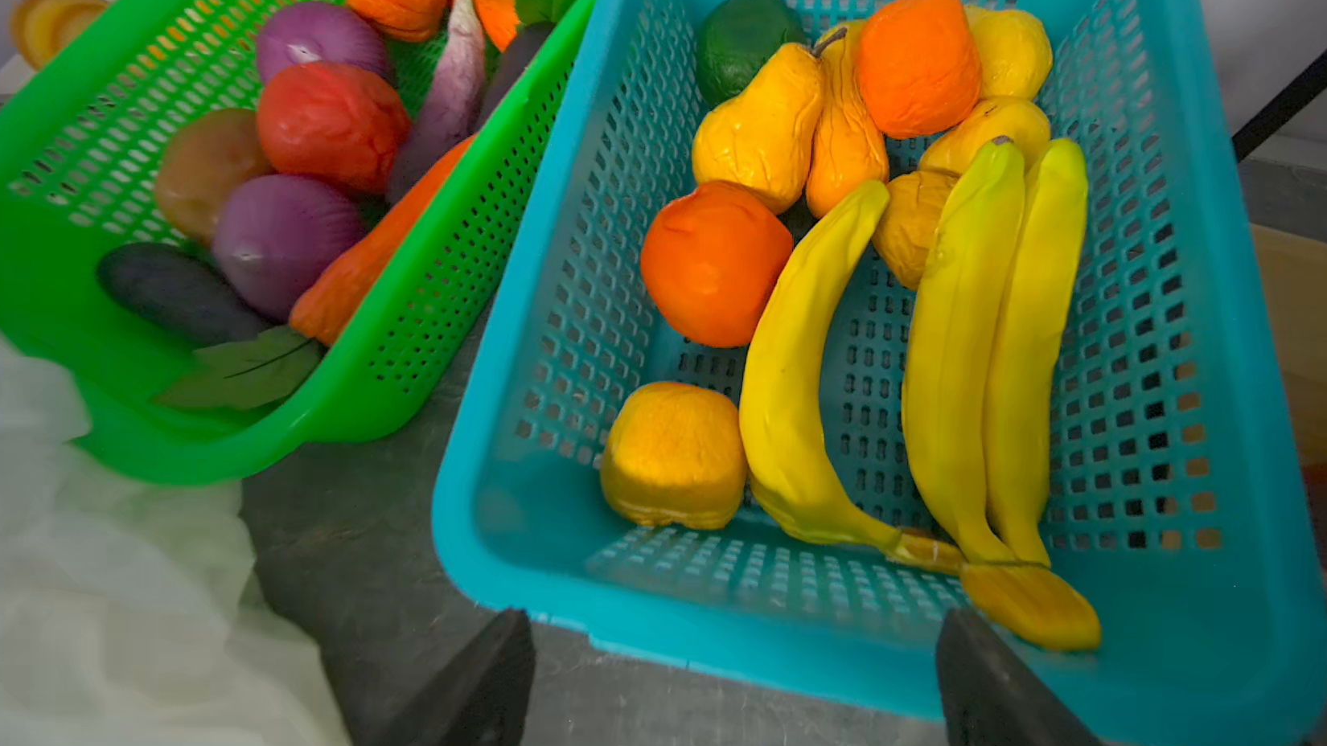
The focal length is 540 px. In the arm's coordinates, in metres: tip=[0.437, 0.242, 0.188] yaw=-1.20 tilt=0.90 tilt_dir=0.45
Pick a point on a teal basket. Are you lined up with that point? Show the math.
Teal basket: pixel (1205, 452)
Where the gripper would land, going straight down: (750, 621)
Gap right in the image: about 0.148 m
Gap up in the image: about 0.044 m
Image right, in the arm's axes = (cos(yaw), sin(yaw)) = (cos(-1.20), sin(-1.20)) = (0.362, -0.932)
Image up, in the arm's axes = (-sin(yaw), cos(yaw)) = (0.932, 0.362)
Move = gap right * image right + gap up * image up = 0.148 * (0.362, -0.932) + 0.044 * (0.932, 0.362) = (0.095, -0.122) m
New position = tip + move = (0.437, 0.242) + (0.095, -0.122) = (0.532, 0.120) m
Distance to move = sqrt(0.095^2 + (-0.122)^2) = 0.155 m
Lined up (within 0.02 m)? 0.155 >= 0.02, so no
